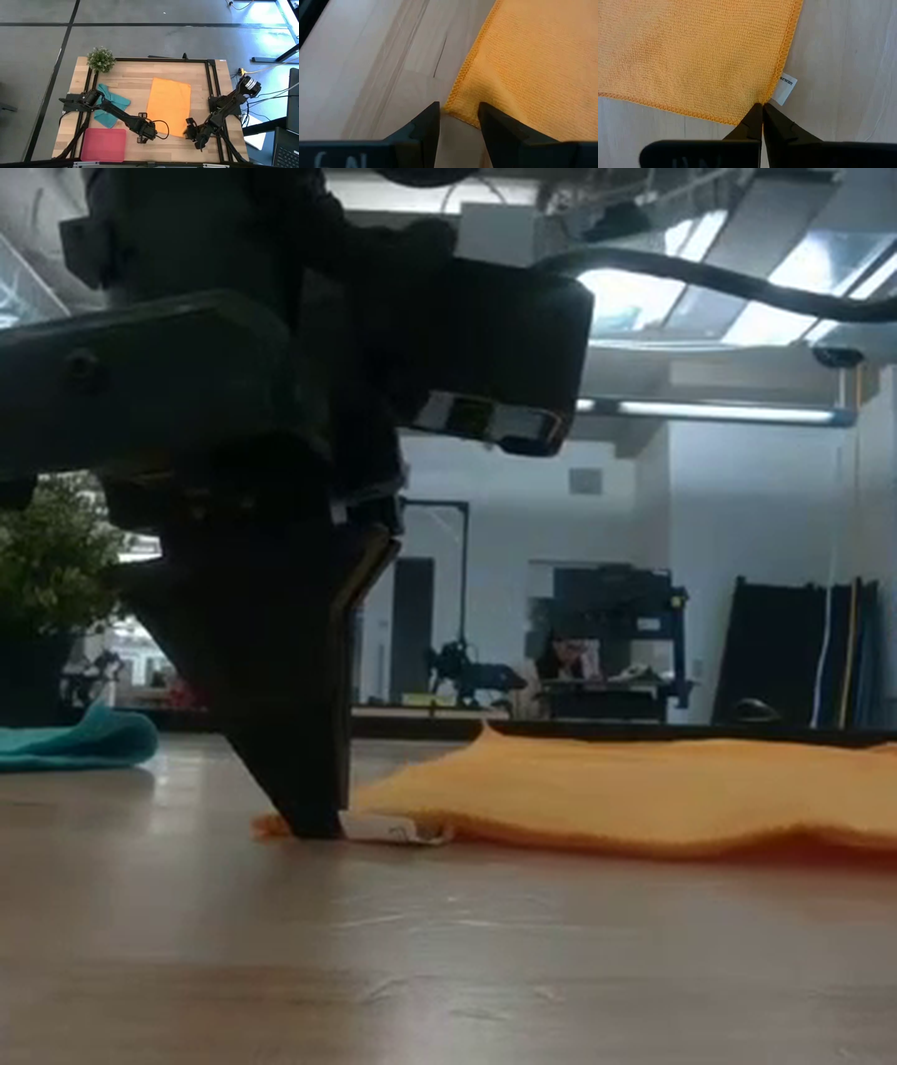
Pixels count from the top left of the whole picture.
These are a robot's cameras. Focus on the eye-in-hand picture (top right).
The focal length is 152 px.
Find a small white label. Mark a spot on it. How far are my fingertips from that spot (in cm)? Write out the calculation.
Where the fingertips would meet: at (762, 111), depth ≈ 11.0 cm
Small white label: at (784, 89), depth ≈ 10.5 cm
Forward = object depth − fingertip depth = 10.5 − 11.0 = -0.5 cm
Right of the fingertips ≈ 1.5 cm
Down from the fingertips ≈ -1.6 cm
Distance = √(forward² + right² + down²) = √((-0.5)² + 1.5² + (-1.6)²) = 2.2 cm
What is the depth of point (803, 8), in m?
0.097
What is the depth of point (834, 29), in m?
0.095
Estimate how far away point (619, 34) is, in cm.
11.3
